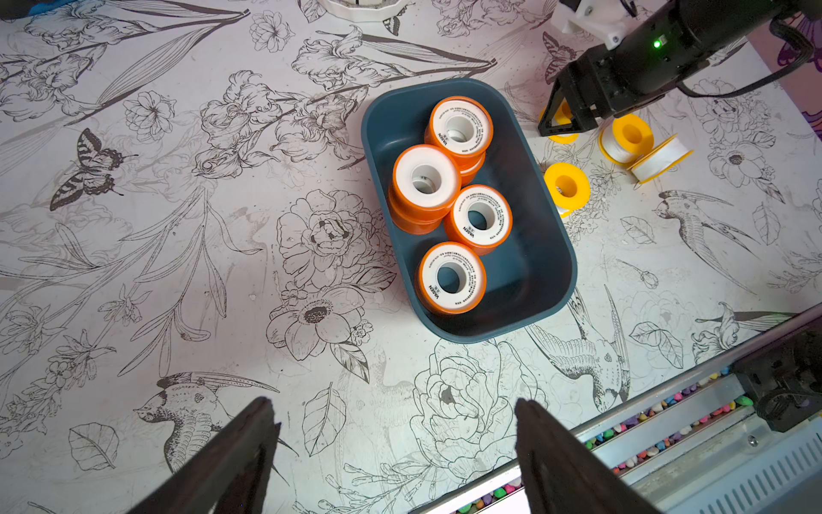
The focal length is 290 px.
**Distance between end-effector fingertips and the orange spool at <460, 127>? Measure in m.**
My estimate: 0.302 metres.

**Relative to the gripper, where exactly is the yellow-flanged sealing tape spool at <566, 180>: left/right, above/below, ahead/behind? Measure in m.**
It's 0.204 metres to the right, 0.003 metres up and 0.283 metres forward.

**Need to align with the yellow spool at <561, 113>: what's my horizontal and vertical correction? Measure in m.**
Move the gripper 0.197 metres to the right and 0.071 metres up.

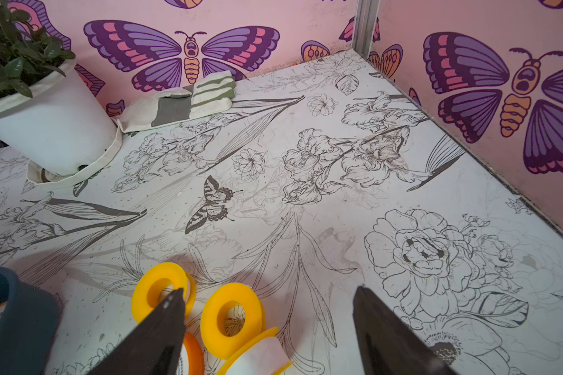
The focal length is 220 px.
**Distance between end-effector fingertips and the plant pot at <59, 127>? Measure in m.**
My estimate: 0.417 metres.

